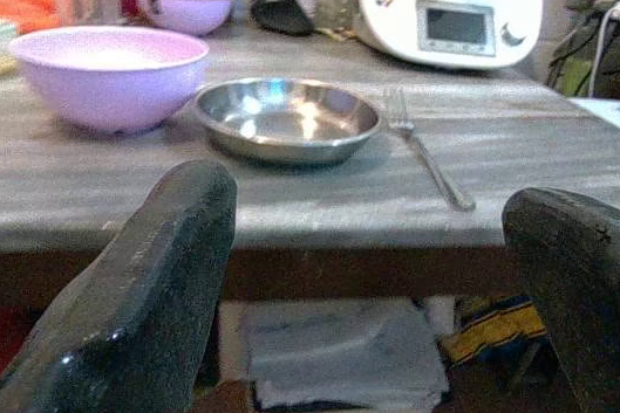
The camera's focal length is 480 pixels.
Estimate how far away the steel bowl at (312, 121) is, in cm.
38.5
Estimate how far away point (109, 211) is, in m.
0.28
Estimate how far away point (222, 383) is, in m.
0.97
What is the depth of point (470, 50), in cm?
67.2
